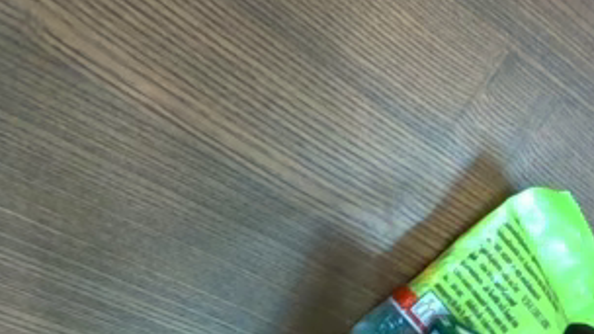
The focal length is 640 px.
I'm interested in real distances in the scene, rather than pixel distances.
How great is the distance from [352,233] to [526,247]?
81 millimetres

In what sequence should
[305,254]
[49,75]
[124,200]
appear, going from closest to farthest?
[49,75]
[124,200]
[305,254]

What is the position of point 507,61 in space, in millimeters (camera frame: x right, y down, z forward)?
(87, -44, 271)

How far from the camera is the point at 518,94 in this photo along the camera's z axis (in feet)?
0.913

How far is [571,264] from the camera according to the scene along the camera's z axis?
30.1 cm

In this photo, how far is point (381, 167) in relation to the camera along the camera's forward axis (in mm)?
265

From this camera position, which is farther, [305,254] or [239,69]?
[305,254]

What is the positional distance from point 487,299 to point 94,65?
7.62 inches

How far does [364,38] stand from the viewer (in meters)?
0.244

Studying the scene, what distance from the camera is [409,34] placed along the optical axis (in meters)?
0.250

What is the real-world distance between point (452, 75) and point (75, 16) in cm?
14.9

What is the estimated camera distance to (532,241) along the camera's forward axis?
29.2 centimetres

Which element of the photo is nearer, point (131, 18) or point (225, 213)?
point (131, 18)

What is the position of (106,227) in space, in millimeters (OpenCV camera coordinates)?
(-71, 22, 231)

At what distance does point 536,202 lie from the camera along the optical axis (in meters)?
0.293

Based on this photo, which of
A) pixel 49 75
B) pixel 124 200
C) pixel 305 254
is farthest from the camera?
pixel 305 254

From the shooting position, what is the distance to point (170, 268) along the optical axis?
0.246m

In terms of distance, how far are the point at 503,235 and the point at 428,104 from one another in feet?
0.232

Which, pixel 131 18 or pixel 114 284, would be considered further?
pixel 114 284

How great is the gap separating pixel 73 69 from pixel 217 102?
0.053 meters

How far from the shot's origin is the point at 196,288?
0.827 feet

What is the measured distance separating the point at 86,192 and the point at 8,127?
3.6cm

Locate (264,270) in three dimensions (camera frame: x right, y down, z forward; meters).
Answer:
(-0.014, 0.042, 0.261)
